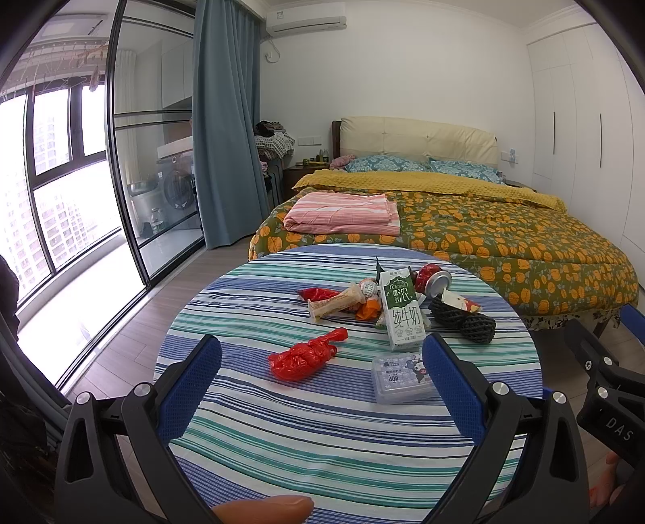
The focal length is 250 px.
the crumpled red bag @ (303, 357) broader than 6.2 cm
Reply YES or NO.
NO.
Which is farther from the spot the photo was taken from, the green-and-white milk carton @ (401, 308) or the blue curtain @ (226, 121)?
The blue curtain.
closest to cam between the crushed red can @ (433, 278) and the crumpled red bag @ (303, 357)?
The crumpled red bag.
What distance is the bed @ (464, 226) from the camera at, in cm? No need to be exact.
Around 76 cm.
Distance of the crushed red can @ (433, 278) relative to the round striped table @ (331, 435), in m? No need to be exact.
Around 0.32 m.
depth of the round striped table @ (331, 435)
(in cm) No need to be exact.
Around 23 cm.
